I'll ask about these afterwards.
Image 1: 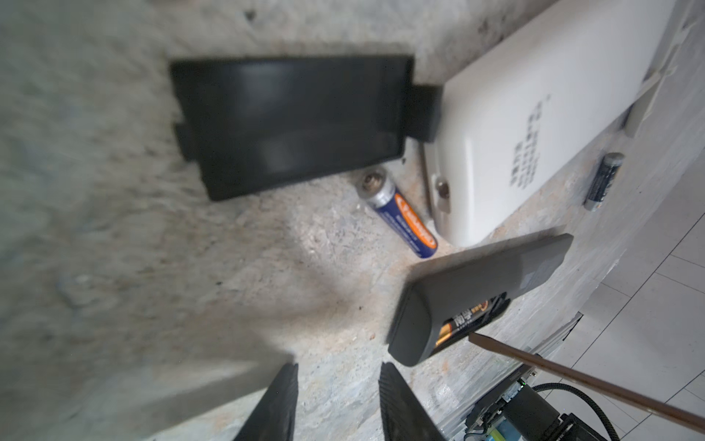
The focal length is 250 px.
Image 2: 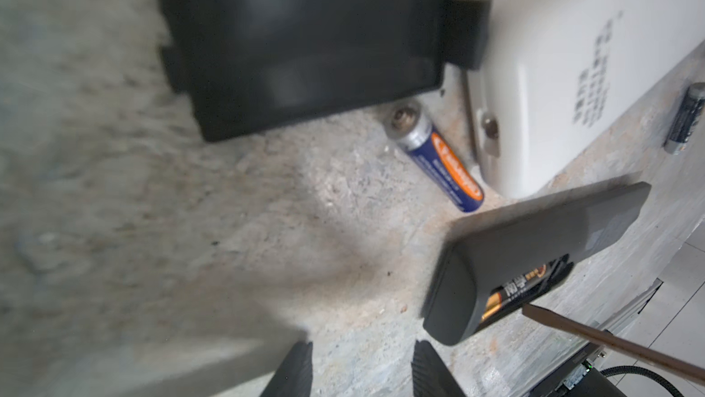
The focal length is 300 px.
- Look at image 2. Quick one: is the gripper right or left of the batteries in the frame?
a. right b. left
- b
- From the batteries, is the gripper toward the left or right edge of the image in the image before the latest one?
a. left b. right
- a
